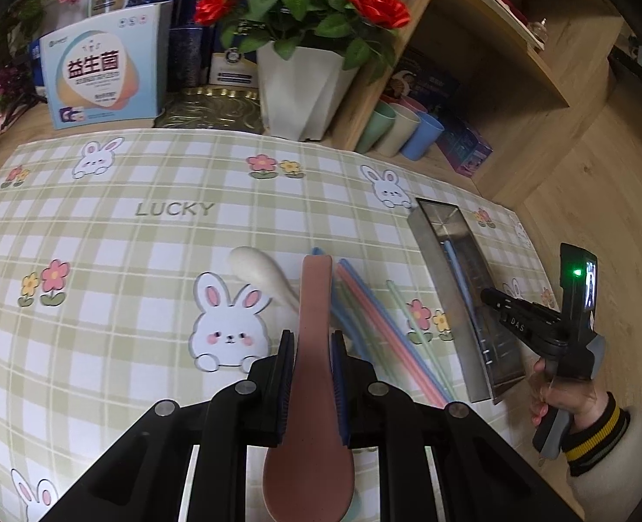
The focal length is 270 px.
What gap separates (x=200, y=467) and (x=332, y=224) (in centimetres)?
30.0

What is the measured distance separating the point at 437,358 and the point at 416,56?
0.608 metres

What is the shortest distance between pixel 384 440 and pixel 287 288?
19.7cm

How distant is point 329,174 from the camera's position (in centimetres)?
38.0

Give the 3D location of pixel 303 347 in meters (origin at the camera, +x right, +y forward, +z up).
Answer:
(-0.008, 0.115, -0.039)

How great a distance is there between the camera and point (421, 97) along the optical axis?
59.8 cm

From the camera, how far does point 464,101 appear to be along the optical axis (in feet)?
2.039

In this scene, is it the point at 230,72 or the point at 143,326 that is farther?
the point at 230,72

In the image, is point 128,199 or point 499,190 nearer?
point 128,199

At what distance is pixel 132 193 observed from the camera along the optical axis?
258mm

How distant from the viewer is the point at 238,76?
50.1cm

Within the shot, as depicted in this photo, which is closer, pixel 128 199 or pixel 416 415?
pixel 416 415

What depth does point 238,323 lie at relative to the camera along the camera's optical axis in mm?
225

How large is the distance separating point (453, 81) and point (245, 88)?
56.1cm

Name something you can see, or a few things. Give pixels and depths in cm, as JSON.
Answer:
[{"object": "pink spoon", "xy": [312, 309], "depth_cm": 13.1}]

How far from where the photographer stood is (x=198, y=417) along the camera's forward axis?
0.067 metres

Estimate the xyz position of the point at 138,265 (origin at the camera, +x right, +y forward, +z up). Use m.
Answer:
(-0.179, 0.218, -0.004)

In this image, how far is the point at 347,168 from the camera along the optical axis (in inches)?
15.88
